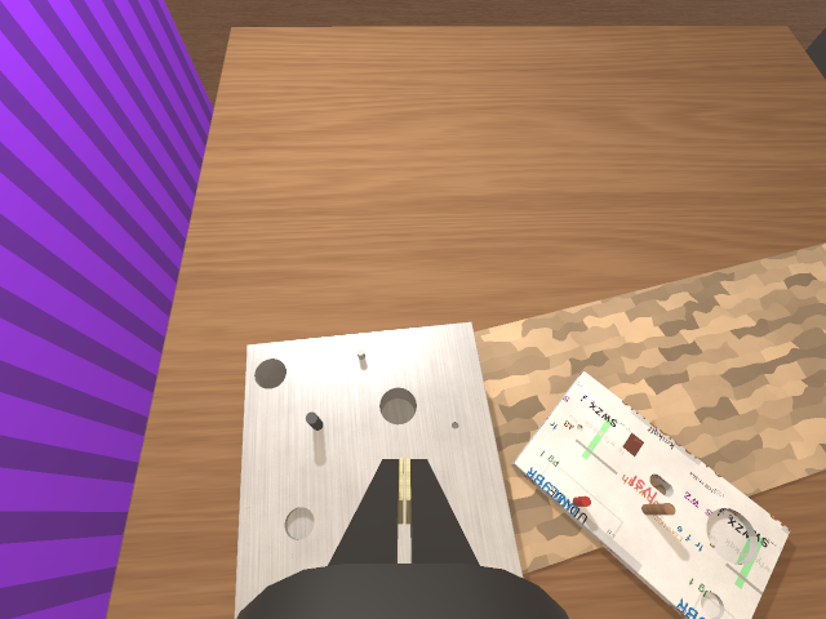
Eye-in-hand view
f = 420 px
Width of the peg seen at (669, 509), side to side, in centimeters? 0.8 centimetres
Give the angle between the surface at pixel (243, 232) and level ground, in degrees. 0 deg
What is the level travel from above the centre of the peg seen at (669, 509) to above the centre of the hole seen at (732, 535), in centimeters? 6.7 centimetres
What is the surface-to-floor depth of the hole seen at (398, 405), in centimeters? 3.4 centimetres
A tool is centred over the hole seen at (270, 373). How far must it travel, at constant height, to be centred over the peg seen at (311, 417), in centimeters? 5.5 centimetres
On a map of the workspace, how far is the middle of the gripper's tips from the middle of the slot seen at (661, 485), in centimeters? 21.6 centimetres
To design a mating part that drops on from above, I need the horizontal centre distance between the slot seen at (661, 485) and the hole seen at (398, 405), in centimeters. 22.5 centimetres
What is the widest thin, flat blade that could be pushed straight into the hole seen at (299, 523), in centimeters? 2.0 centimetres
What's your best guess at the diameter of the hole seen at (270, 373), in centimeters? 2.4 centimetres
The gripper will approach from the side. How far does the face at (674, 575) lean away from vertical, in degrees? 90 deg
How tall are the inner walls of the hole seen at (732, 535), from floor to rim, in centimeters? 0.8 centimetres
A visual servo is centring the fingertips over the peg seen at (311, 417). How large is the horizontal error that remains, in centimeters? 7.6 centimetres
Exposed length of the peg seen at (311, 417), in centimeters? 2.5 centimetres
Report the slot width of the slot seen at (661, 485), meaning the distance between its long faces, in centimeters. 1.1 centimetres
